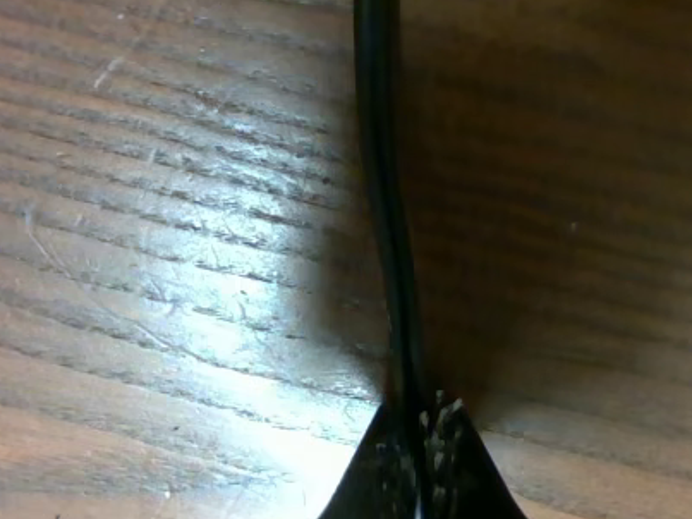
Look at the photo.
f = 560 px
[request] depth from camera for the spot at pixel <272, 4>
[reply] Depth: 3.0 inches.
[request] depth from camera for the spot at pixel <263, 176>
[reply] Depth: 3.3 inches.
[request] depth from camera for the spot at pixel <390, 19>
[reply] Depth: 2.9 inches.
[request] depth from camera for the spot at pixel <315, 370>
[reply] Depth: 3.8 inches.
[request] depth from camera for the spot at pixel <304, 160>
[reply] Depth: 3.3 inches.
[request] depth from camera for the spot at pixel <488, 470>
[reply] Depth: 2.8 inches.
